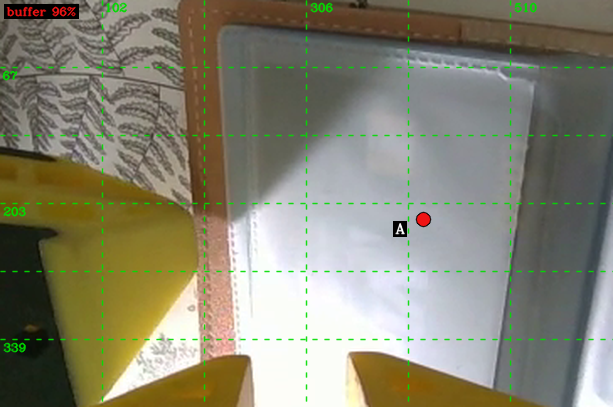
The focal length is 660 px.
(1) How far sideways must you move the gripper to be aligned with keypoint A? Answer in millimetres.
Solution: 21 right
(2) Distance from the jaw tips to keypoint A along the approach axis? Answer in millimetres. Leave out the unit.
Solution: 25
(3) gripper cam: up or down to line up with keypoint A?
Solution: up
